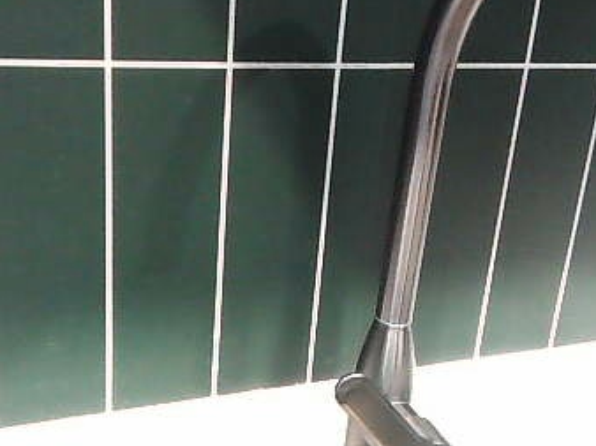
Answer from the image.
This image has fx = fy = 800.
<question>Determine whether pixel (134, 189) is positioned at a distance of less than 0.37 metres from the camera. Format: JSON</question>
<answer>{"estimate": false}</answer>
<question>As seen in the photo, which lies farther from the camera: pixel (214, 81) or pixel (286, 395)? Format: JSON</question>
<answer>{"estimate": "pixel (286, 395)"}</answer>
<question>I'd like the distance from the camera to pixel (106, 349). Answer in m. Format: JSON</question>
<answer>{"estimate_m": 0.526}</answer>
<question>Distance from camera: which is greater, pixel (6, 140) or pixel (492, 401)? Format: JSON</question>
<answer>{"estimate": "pixel (492, 401)"}</answer>
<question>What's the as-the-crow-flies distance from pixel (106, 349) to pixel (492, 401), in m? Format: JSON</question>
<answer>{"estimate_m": 0.334}</answer>
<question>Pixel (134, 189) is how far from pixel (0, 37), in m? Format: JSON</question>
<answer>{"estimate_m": 0.120}</answer>
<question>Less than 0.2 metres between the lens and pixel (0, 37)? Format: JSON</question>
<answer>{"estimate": false}</answer>
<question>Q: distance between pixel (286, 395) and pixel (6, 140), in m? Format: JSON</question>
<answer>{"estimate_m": 0.276}</answer>
